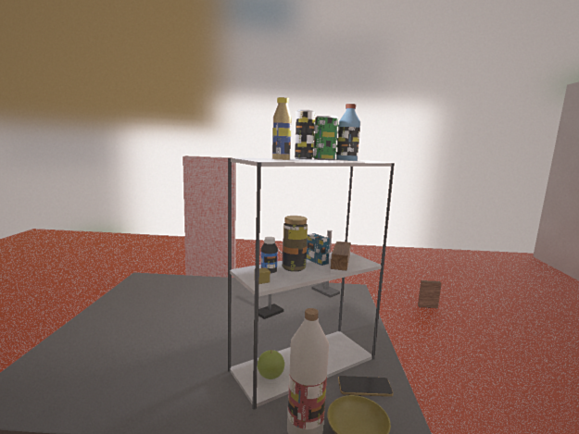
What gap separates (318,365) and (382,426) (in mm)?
256

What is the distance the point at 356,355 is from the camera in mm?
1101

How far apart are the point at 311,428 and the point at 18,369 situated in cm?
87.0

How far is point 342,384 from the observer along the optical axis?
97.0cm

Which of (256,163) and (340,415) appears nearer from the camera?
(256,163)

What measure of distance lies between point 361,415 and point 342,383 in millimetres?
117

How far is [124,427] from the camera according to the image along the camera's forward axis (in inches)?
31.91

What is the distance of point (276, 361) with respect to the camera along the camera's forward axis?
0.956 m

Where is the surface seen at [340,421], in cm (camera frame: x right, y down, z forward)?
(12.7, 50.9, 84.3)

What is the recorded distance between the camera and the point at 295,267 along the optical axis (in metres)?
0.950

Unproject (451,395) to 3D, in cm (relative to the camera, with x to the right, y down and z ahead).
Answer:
(104.7, 115.4, 218.5)

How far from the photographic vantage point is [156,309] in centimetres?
137.2

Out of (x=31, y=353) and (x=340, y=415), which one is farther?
(x=31, y=353)

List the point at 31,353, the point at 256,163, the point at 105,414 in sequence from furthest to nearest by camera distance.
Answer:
the point at 31,353 > the point at 105,414 > the point at 256,163

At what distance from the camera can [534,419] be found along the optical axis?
2.013 metres

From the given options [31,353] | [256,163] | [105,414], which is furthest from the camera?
[31,353]

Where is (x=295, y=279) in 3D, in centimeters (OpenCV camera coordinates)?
(1.7, 16.6, 90.8)

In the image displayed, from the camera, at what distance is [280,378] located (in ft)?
3.214

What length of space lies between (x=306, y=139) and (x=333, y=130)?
0.276ft

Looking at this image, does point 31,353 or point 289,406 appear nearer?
point 289,406

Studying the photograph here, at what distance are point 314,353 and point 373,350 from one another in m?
0.442

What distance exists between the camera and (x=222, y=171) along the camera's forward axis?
251.4 centimetres

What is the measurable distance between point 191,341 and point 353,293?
0.767 m
